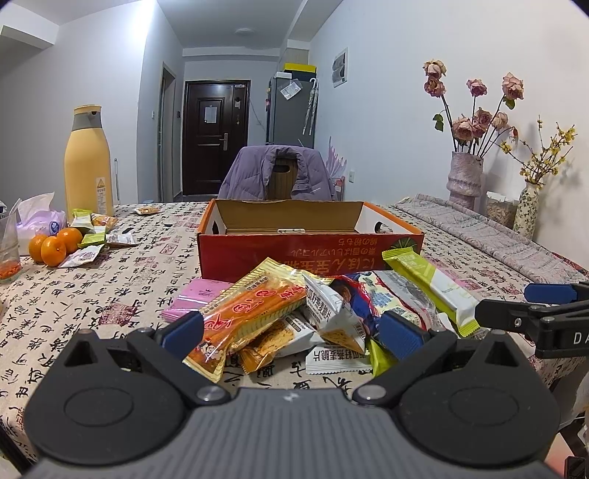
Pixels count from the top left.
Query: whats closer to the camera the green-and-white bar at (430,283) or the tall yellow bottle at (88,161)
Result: the green-and-white bar
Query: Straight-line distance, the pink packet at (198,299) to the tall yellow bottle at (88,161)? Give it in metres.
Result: 0.53 meters
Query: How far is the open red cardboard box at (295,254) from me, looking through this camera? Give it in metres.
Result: 0.36 meters
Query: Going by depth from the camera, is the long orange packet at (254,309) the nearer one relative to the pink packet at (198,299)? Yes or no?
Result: yes
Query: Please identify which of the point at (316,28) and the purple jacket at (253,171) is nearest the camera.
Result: the purple jacket at (253,171)
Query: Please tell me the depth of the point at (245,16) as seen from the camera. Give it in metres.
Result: 2.60 meters
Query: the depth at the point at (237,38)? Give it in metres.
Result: 3.36 meters
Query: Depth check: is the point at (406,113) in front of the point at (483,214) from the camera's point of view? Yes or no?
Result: no
